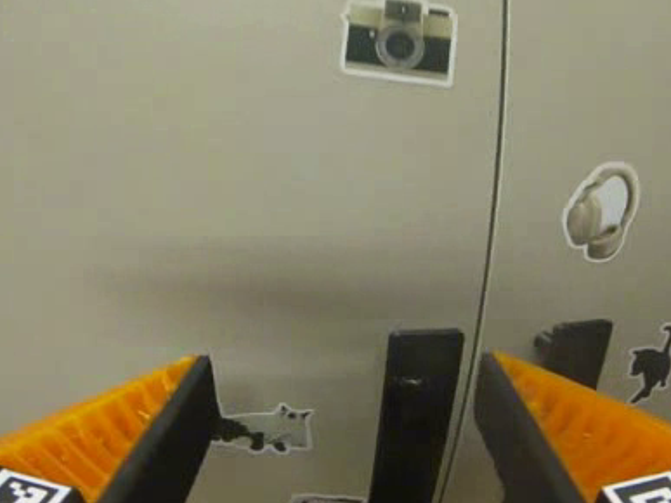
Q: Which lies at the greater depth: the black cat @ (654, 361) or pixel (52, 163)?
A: Looks like the black cat @ (654, 361).
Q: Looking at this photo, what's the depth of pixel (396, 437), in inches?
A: About 9.1 in.
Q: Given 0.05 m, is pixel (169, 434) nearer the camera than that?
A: no
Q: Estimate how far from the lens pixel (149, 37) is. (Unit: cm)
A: Close to 18.1 cm.
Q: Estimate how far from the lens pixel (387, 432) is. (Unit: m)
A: The camera is 0.231 m from pixel (387, 432).
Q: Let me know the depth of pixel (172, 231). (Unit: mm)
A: Around 201 mm.
